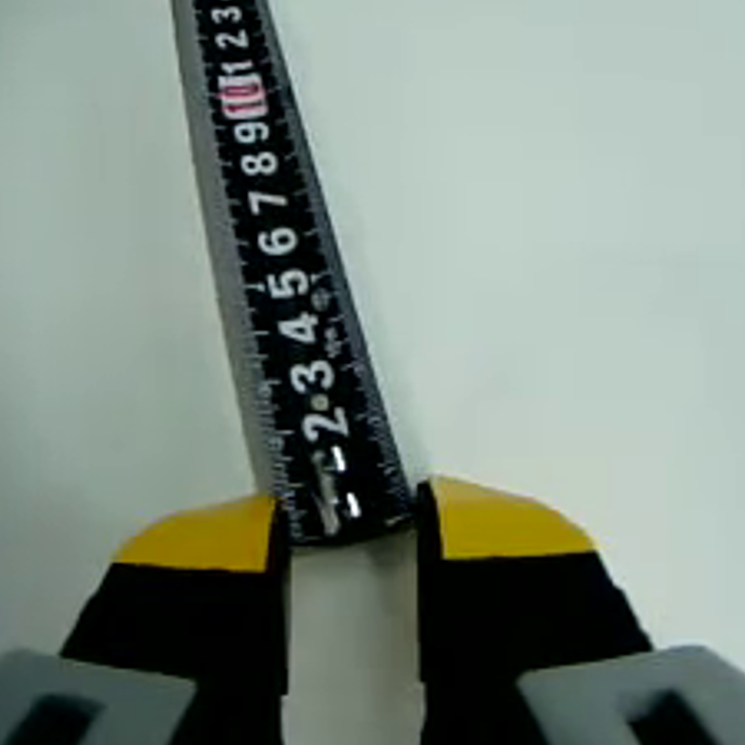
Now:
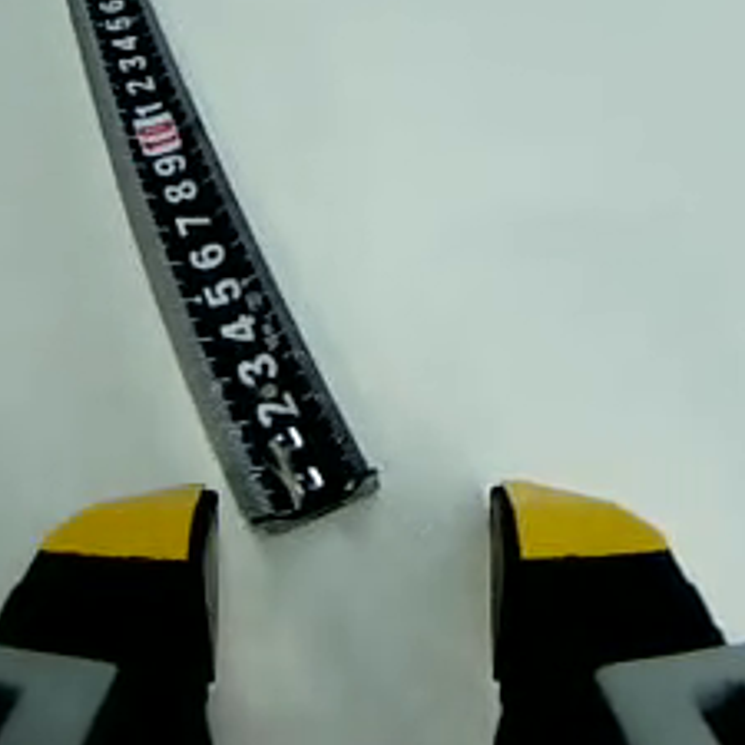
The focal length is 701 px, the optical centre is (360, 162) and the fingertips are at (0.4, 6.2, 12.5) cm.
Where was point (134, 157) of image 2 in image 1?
[213, 117]
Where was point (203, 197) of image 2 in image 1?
[282, 174]
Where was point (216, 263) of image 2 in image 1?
[286, 250]
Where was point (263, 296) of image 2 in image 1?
[331, 296]
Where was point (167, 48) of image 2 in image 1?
[264, 2]
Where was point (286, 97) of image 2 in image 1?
[383, 75]
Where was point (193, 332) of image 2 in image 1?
[249, 322]
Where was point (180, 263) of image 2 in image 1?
[247, 242]
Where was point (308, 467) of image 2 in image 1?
[347, 493]
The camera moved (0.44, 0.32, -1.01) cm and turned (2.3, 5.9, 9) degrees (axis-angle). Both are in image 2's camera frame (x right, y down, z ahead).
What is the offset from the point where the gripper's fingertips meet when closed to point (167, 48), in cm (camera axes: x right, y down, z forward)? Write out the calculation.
Match in image 1: (264, 2)
Lens distortion: small
Corrected for the turn = (264, 2) rotated by (-2.3, -5.9, -9) degrees = (168, 51)
Shift in y = 51 - 48 = 3 px, too small to triangulate
Estimated depth ~ 19.9 cm
Right of the camera ~ -5.7 cm
Down from the camera ~ -3.4 cm
Offset = (right, down, depth) - fingertips = (-5.7, -3.4, 19.9) - (0.4, 6.2, 12.5) = (-6.1, -9.6, 7.4) cm
If I closed now, would that point be between the fingertips? no
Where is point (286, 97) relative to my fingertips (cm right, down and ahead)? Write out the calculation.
Match in image 1: (383, 75)
Lens distortion: too large to triangulate
Estimated depth ~ 19.8 cm
Right of the camera = (x - centre x) * depth / focal length = (286 - 360) * 19.8 / 701 = -2.1 cm
Down from the camera = (y - centre y) * depth / focal length = (97 - 162) * 19.8 / 701 = -1.8 cm
Offset = (right, down, depth) - fingertips = (-2.1, -1.8, 19.8) - (0.4, 6.2, 12.5) = (-2.5, -8.0, 7.3) cm
If I closed now, would that point be between the fingertips? no
